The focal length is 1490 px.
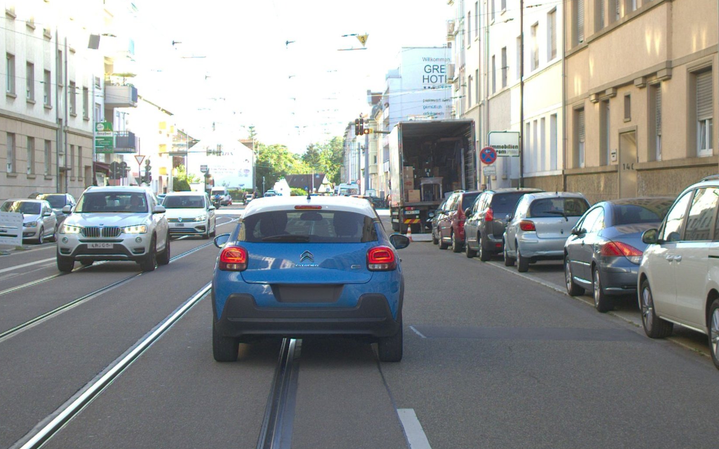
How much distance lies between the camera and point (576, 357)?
14.4m

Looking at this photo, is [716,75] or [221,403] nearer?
[221,403]

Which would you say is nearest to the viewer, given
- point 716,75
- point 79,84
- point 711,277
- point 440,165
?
point 711,277

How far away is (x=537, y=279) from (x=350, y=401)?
52.7 feet

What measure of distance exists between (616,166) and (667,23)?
745cm

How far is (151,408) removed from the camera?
1068cm

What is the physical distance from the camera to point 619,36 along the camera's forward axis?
37.9 m

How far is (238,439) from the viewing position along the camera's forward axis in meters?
9.37

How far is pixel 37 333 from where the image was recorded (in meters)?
16.1

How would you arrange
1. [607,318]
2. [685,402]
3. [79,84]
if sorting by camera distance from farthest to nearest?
1. [79,84]
2. [607,318]
3. [685,402]

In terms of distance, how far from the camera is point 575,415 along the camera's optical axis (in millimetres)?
10616

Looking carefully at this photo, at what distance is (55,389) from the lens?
456 inches

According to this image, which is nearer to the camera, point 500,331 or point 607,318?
point 500,331

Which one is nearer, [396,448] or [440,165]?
[396,448]

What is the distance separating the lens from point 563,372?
1319 cm

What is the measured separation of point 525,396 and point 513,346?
381 cm

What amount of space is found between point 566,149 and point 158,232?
21.8 meters

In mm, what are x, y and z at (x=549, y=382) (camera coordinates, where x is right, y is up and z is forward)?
(1580, -1304, 12423)

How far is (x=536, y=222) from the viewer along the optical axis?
92.6ft

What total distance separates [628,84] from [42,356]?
2530 cm

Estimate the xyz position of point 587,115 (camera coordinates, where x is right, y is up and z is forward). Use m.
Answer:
(6.66, 3.18, 43.64)

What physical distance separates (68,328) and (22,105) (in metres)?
45.6

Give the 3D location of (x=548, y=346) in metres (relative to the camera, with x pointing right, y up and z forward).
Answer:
(1.93, -1.25, 15.34)
